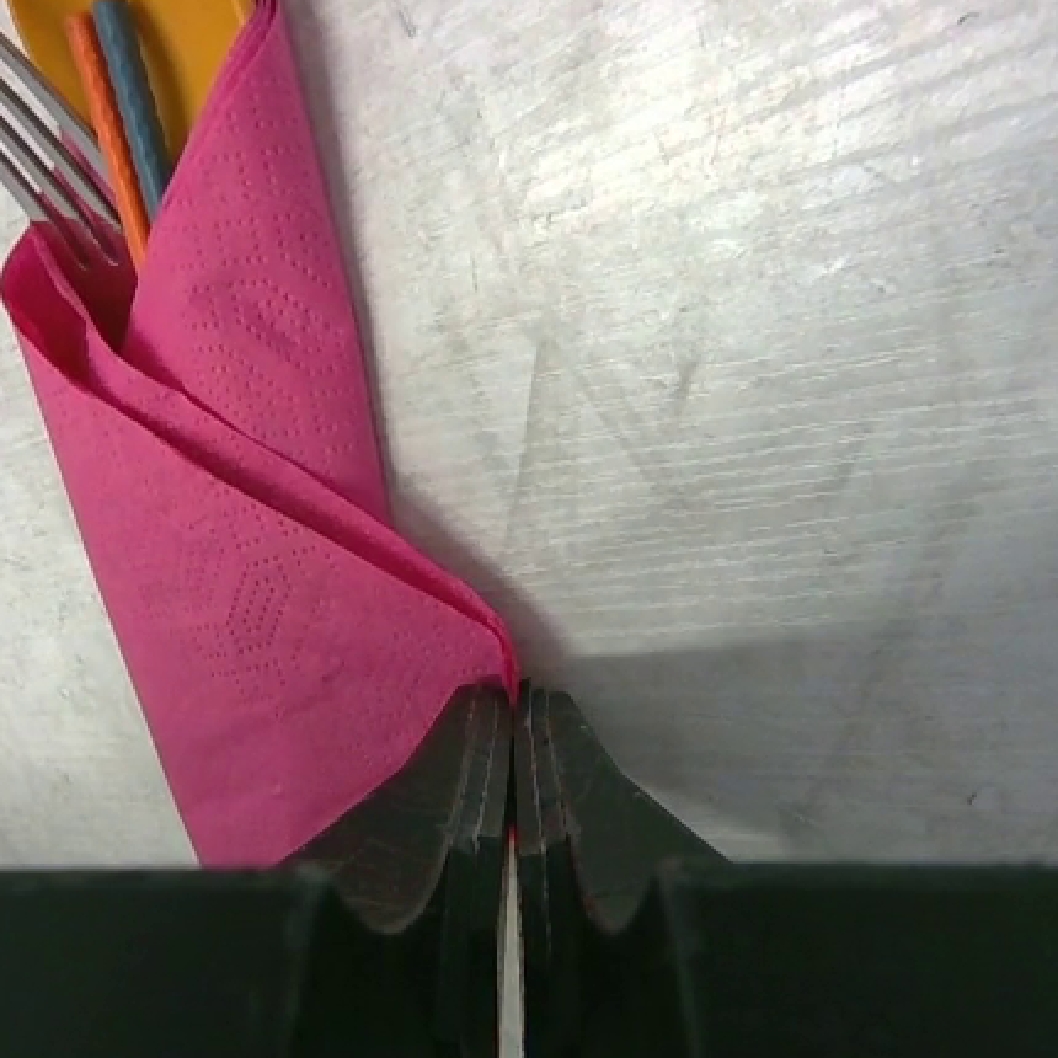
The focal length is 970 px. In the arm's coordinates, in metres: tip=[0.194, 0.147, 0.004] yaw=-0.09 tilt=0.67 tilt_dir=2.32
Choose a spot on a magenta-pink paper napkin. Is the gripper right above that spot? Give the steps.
Magenta-pink paper napkin: at (294, 640)
Where the gripper would land: (516, 679)
Offset right in the image: about -0.035 m
Offset up in the image: about 0.004 m
Image right, in the arm's axes = (cos(yaw), sin(yaw)) = (cos(-0.09), sin(-0.09)) = (0.996, -0.090)
Image up, in the arm's axes = (-sin(yaw), cos(yaw)) = (0.090, 0.996)
Move = offset right * image right + offset up * image up = -0.035 * (0.996, -0.090) + 0.004 * (0.090, 0.996) = (-0.035, 0.007) m
New position = tip + move = (0.194, 0.147) + (-0.035, 0.007) = (0.159, 0.154) m
Distance to move = sqrt((-0.035)^2 + 0.007^2) = 0.036 m
Lined up (within 0.02 m)? 0.036 >= 0.02, so no
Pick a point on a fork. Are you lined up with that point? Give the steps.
Fork: at (47, 171)
Where the gripper would land: (516, 679)
Offset right in the image: about -0.089 m
Offset up in the image: about 0.073 m
Image right, in the arm's axes = (cos(yaw), sin(yaw)) = (cos(-0.09), sin(-0.09)) = (0.996, -0.090)
Image up, in the arm's axes = (-sin(yaw), cos(yaw)) = (0.090, 0.996)
Move = offset right * image right + offset up * image up = -0.089 * (0.996, -0.090) + 0.073 * (0.090, 0.996) = (-0.082, 0.081) m
New position = tip + move = (0.194, 0.147) + (-0.082, 0.081) = (0.112, 0.228) m
Distance to move = sqrt((-0.082)^2 + 0.081^2) = 0.115 m
Lined up (within 0.02 m)? 0.115 >= 0.02, so no
